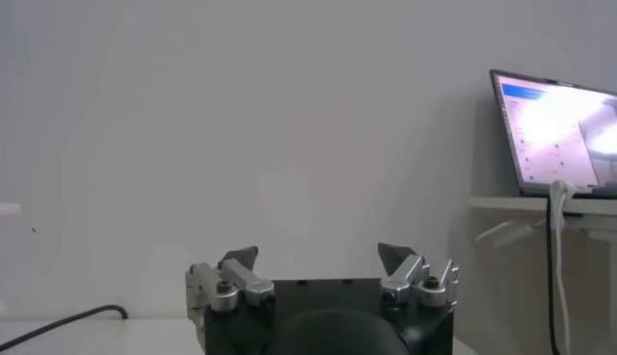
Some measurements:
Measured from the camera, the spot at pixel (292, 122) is 55.2 centimetres away.
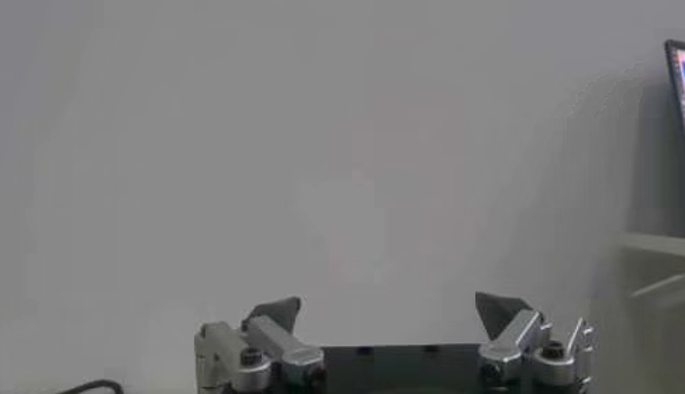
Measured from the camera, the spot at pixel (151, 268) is 52.0 centimetres away.
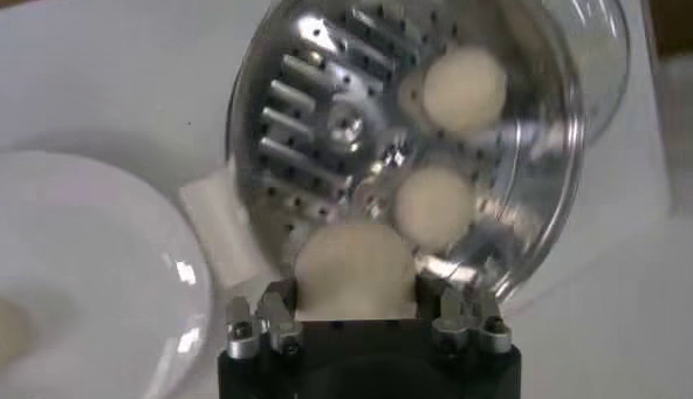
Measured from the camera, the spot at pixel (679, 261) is 67.2 centimetres away.
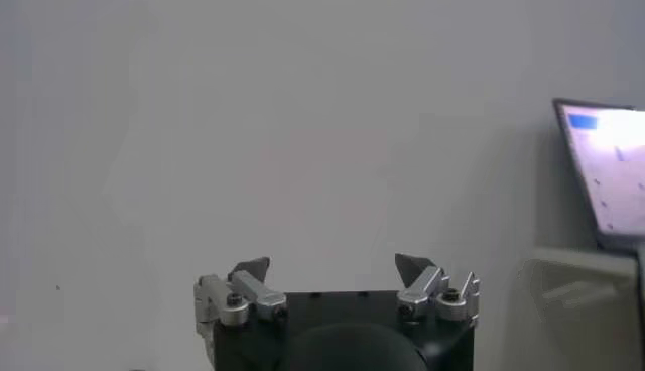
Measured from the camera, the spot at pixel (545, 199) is 56.4 centimetres away.
